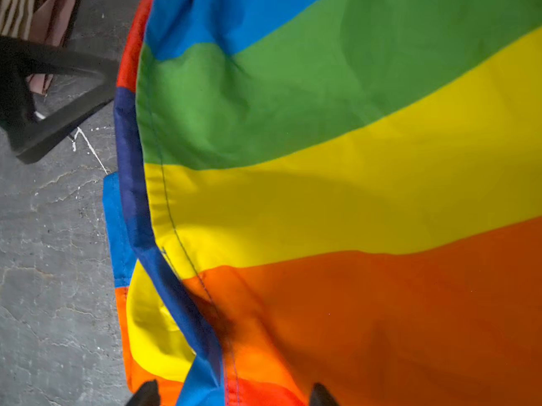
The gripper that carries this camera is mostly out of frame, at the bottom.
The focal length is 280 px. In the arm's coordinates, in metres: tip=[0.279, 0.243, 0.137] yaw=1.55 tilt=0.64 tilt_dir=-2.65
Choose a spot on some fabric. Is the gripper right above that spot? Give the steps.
Fabric: pixel (385, 152)
Where the gripper would land: (292, 318)
Gap right in the image ≈ 0.060 m
Gap up in the image ≈ 0.095 m
Image right, in the arm's axes = (cos(yaw), sin(yaw)) = (cos(1.55), sin(1.55)) = (0.021, 1.000)
Image up, in the arm's axes = (-sin(yaw), cos(yaw)) = (-1.000, 0.021)
Move = gap right * image right + gap up * image up = 0.060 * (0.021, 1.000) + 0.095 * (-1.000, 0.021) = (-0.094, 0.062) m
New position = tip + move = (0.279, 0.243) + (-0.094, 0.062) = (0.185, 0.305) m
Length of the move = sqrt((-0.094)^2 + 0.062^2) = 0.113 m
Lined up (within 0.02 m)? 0.113 >= 0.02, so no
